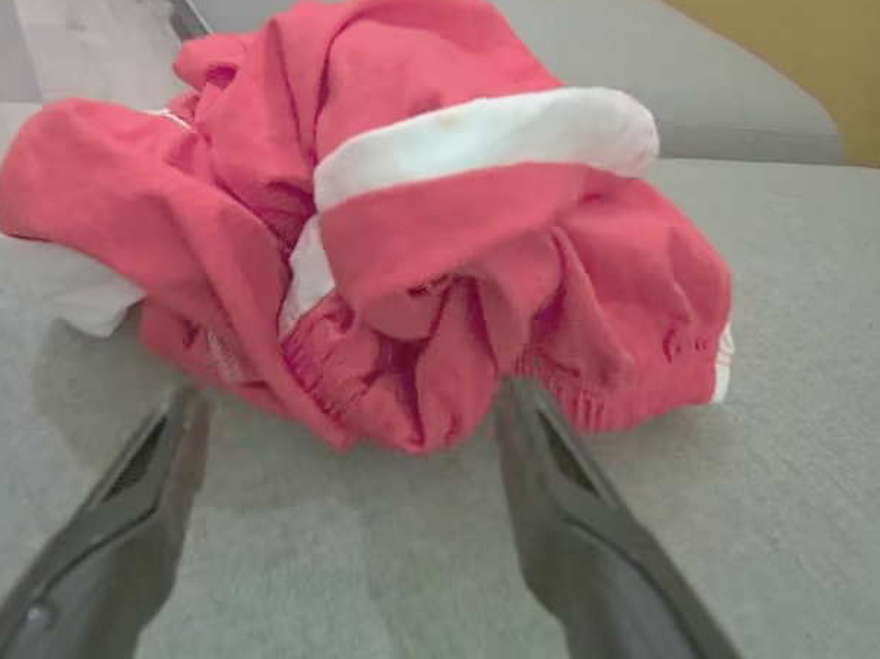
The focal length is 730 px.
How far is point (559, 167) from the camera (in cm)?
18.8
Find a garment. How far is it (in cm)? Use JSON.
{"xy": [388, 231], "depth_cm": 17.9}
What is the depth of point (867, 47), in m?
0.905
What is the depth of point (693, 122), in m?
0.714
